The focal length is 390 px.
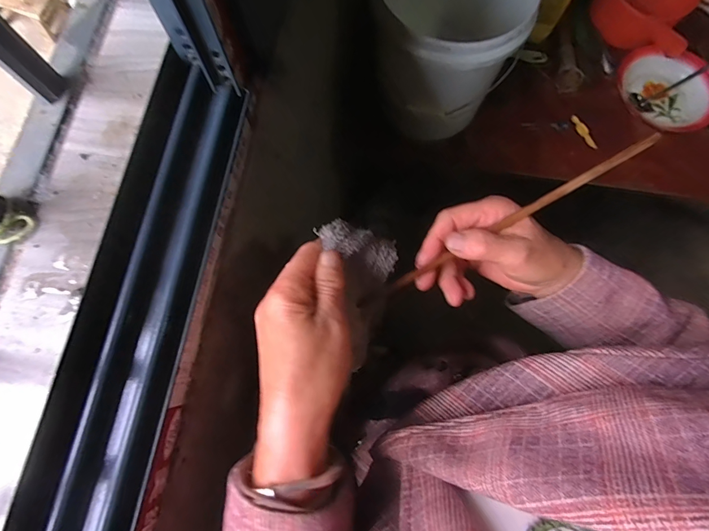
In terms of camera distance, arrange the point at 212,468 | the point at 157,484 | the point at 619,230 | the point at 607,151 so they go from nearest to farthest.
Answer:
the point at 157,484
the point at 212,468
the point at 607,151
the point at 619,230

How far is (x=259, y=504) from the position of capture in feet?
0.711

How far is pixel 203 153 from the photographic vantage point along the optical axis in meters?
0.312

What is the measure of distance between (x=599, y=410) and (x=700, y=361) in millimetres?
76

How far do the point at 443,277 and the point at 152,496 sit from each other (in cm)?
26.3

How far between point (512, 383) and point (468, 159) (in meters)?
0.646

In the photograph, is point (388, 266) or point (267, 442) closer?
point (267, 442)

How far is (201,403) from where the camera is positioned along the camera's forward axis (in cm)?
32.9

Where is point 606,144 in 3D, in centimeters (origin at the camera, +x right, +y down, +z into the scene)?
(53.7, -25.9, 82.2)

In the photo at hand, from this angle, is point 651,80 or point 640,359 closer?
point 640,359

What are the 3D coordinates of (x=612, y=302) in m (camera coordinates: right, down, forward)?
(0.211, 0.030, 0.316)

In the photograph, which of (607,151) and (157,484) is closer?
(157,484)

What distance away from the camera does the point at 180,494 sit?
0.310 meters

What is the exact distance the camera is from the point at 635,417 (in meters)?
0.185

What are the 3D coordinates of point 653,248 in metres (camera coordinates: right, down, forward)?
(1.119, -0.062, 1.445)

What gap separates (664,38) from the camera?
2.551 ft

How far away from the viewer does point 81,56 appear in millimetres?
351

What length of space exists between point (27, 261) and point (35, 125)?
123 mm

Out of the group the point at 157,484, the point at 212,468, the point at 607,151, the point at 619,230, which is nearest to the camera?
the point at 157,484

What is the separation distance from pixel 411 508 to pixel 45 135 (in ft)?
1.347

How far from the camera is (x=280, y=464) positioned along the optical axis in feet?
0.731

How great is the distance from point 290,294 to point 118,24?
0.326 meters

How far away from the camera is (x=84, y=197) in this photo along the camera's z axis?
1.043 ft
